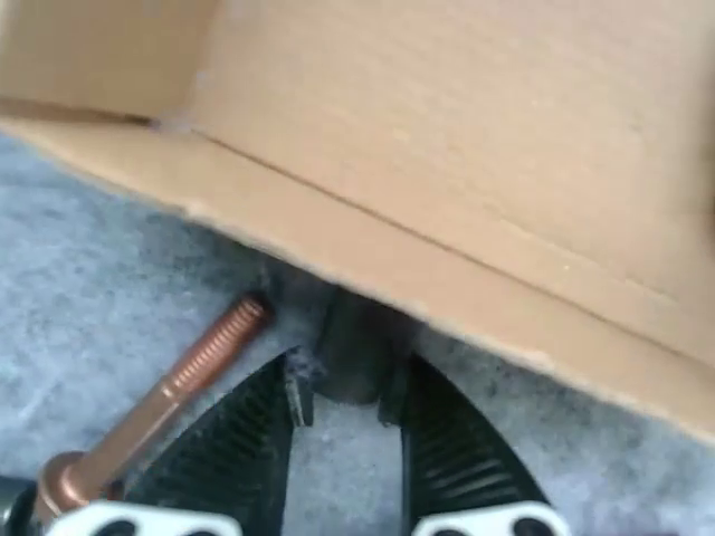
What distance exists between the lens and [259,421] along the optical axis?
0.10m

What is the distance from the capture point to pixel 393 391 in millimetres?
107

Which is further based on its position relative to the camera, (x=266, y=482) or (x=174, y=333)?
(x=174, y=333)

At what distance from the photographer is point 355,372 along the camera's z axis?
0.11m

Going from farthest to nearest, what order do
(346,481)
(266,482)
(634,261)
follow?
(346,481) → (634,261) → (266,482)

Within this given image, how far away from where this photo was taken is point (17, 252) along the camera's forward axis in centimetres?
11.3

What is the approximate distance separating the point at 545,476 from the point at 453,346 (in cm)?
4.1

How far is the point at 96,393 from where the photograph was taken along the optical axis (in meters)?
0.12

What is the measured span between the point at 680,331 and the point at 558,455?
1.56 inches

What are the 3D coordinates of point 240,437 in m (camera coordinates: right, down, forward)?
(-0.024, 0.031, 0.093)

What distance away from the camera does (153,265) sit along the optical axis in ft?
0.37

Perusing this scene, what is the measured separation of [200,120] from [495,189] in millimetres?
61

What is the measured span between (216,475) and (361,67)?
0.255 feet

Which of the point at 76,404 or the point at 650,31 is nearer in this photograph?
the point at 650,31

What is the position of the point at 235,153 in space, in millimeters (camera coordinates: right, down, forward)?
(-28, -23, 103)

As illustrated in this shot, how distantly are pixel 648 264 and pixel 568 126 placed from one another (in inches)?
1.32

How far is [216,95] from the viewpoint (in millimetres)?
100

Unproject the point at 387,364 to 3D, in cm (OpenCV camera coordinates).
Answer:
(0.4, 2.1, 10.8)

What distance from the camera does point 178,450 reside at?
0.09 m

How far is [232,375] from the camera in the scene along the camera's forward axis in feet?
0.39

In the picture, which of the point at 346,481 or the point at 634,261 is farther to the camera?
the point at 346,481

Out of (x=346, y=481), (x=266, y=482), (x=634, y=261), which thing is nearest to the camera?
(x=266, y=482)
